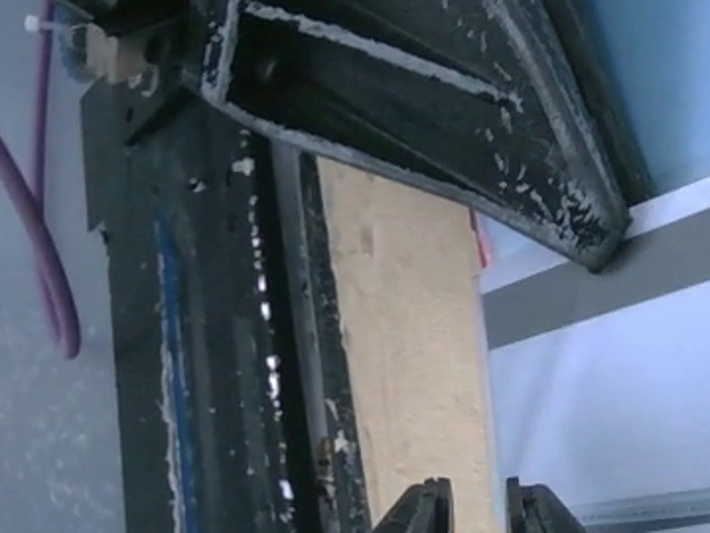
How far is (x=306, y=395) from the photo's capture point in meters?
0.272

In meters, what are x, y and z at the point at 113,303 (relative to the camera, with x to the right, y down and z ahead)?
(-0.099, 0.016, 0.376)

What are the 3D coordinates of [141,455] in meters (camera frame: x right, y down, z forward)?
(-0.081, 0.073, 0.344)

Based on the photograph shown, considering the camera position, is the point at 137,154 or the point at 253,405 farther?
the point at 137,154

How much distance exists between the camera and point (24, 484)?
0.444 metres

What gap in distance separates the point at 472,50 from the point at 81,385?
0.972 ft

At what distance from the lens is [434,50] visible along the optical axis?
0.153 metres

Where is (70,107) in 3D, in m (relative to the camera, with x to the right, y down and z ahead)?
(-0.132, -0.074, 0.434)

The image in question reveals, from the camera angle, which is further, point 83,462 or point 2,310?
point 2,310

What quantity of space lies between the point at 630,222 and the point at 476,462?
0.261 ft

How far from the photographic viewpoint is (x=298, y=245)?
0.927 feet

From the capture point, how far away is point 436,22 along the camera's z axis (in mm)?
150

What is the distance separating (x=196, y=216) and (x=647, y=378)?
0.215 m

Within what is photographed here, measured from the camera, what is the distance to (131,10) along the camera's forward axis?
15.6 centimetres

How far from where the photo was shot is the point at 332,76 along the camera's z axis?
0.548 ft

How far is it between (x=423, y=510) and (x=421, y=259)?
11.8 cm

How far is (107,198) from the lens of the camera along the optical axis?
0.389 meters

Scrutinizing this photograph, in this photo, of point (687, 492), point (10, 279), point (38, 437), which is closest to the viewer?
point (687, 492)

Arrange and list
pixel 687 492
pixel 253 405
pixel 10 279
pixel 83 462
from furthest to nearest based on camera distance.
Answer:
pixel 10 279 → pixel 83 462 → pixel 253 405 → pixel 687 492

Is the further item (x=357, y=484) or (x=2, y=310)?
(x=2, y=310)

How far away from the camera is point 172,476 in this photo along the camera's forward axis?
318mm

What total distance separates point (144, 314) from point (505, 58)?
237 mm

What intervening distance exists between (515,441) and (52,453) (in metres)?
0.302
